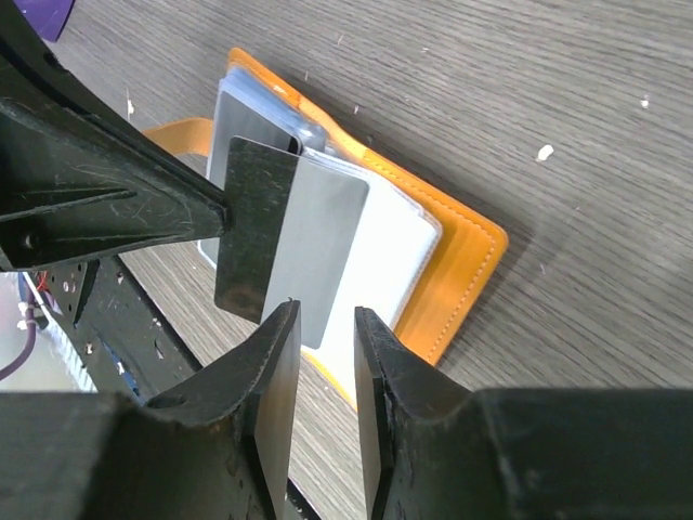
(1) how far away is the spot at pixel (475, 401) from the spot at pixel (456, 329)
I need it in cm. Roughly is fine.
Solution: 13 cm
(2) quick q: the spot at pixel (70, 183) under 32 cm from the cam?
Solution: Yes
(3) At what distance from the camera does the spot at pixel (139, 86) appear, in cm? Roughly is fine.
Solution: 31 cm
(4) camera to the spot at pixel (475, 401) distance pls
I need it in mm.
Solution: 38 mm
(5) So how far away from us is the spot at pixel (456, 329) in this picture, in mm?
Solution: 160 mm
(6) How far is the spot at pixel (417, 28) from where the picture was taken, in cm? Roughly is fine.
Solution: 18 cm
